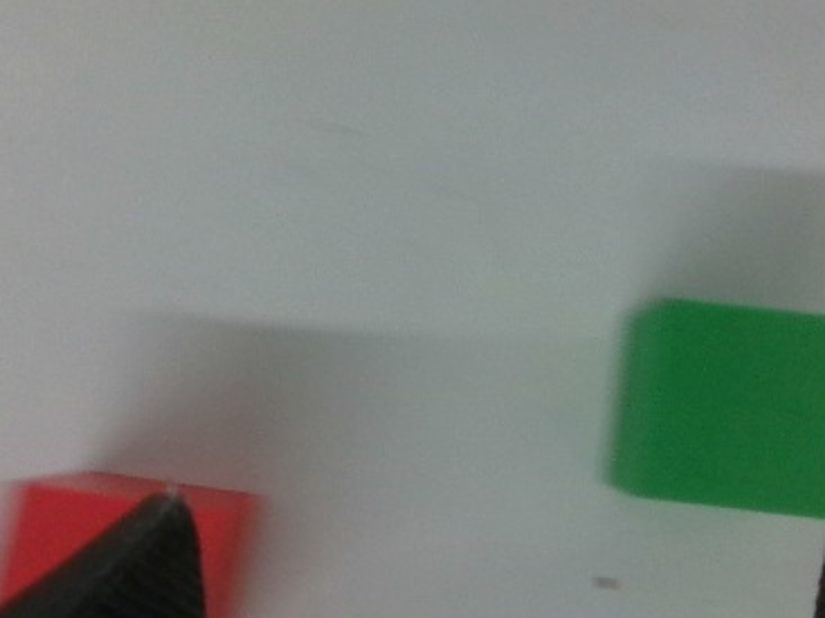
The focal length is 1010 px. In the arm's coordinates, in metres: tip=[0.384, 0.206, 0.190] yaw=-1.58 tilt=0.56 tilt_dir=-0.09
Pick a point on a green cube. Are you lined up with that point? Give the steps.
Green cube: at (731, 423)
Where the gripper would land: (440, 550)
Offset right in the picture ≈ 0.068 m
Offset up in the picture ≈ 0.032 m
Picture right, in the arm's axes = (cos(yaw), sin(yaw)) = (cos(-1.58), sin(-1.58)) = (-0.009, -1.000)
Picture up, in the arm's axes = (-sin(yaw), cos(yaw)) = (1.000, -0.009)
Move = offset right × picture right + offset up × picture up = 0.068 × (-0.009, -1.000) + 0.032 × (1.000, -0.009) = (0.031, -0.068) m
Target = tip + move = (0.384, 0.206) + (0.031, -0.068) = (0.415, 0.138) m
Length of the move = √(0.031² + (-0.068)²) = 0.075 m
Lined up (within 0.02 m)? 0.075 ≥ 0.02, so no
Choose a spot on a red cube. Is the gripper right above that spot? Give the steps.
Red cube: at (68, 506)
Where the gripper would land: (440, 550)
Offset right in the picture ≈ -0.088 m
Offset up in the picture ≈ 0.011 m
Picture right, in the arm's axes = (cos(yaw), sin(yaw)) = (cos(-1.58), sin(-1.58)) = (-0.009, -1.000)
Picture up, in the arm's axes = (-sin(yaw), cos(yaw)) = (1.000, -0.009)
Move = offset right × picture right + offset up × picture up = -0.088 × (-0.009, -1.000) + 0.011 × (1.000, -0.009) = (0.012, 0.088) m
Target = tip + move = (0.384, 0.206) + (0.012, 0.088) = (0.396, 0.294) m
Length of the move = √(0.012² + 0.088²) = 0.089 m
Lined up (within 0.02 m)? 0.089 ≥ 0.02, so no
